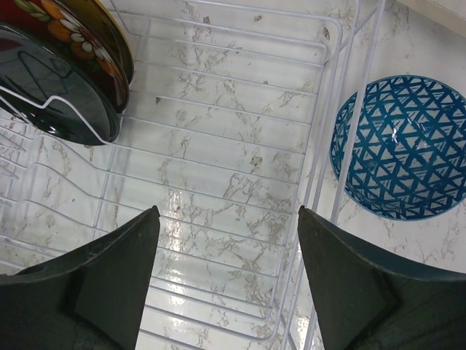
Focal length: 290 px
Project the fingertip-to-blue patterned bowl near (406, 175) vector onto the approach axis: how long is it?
89mm
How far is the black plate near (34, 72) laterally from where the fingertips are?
152mm to the left
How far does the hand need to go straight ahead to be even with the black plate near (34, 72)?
126mm
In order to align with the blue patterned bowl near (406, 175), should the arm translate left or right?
Right
